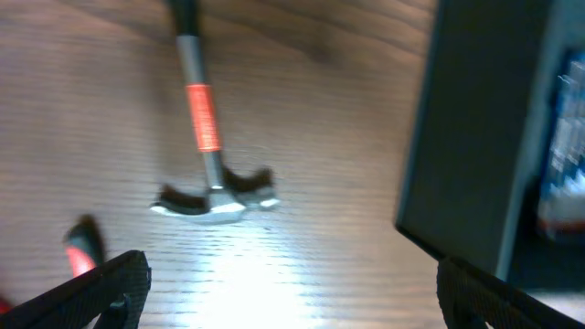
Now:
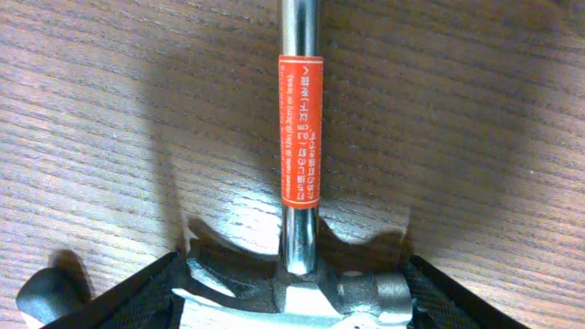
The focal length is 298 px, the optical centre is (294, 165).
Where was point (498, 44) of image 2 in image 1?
[287, 69]
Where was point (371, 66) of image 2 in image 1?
[235, 86]
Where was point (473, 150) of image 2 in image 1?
[293, 116]
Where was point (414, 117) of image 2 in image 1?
[261, 105]
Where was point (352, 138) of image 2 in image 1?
[235, 120]
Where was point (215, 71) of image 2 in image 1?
[164, 99]
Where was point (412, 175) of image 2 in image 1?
[269, 133]
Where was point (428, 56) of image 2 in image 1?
[259, 78]
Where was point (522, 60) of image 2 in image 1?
[299, 74]
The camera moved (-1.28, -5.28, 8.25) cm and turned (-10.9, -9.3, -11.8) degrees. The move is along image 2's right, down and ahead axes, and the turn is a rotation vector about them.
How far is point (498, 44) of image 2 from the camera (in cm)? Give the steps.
In image 1: (287, 69)
Lens distortion: small
With the camera's turn undone = (287, 69) rotated by (10.9, 9.3, 11.8) degrees = (365, 6)
Parallax in x = 365 − 498 = -133 px
Pixels from centre = 365 − 294 = 71 px
Depth = (focal length × move right − pixels from centre × move ahead) ÷ parallax = (298 × (-1.28) − 71 × 8.25) ÷ (-133) = (-381.44 − 585.75) ÷ (-133) = -967.19 ÷ (-133) = 7.3 cm
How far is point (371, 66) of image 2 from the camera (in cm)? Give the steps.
In image 1: (235, 86)
Lens distortion: small
With the camera's turn undone = (235, 86) rotated by (10.9, 9.3, 11.8) degrees = (306, 17)
Parallax in x = 306 − 371 = -65 px
Pixels from centre = 306 − 294 = 12 px
Depth = (focal length × move right − pixels from centre × move ahead) ÷ parallax = (298 × (-1.28) − 12 × 8.25) ÷ (-65) = (-381.44 − 99) ÷ (-65) = -480.44 ÷ (-65) = 7.4 cm
